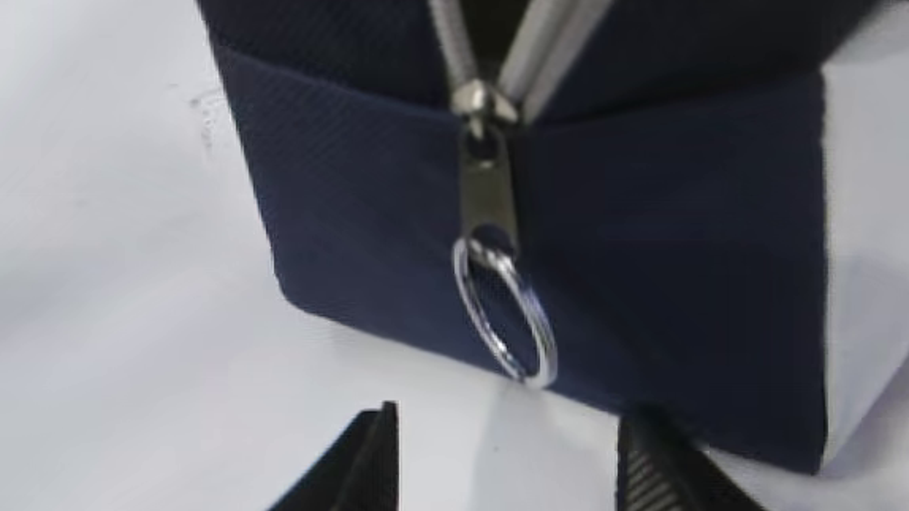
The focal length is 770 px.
1. Is the bag at <607, 174> located at the right of the gripper, in this picture?
Yes.
2. How far is the bag at <607, 174> from the tool's pointing line, up or down, in the wrist camera image? Round it. Tell me briefly.
About 4 cm up.
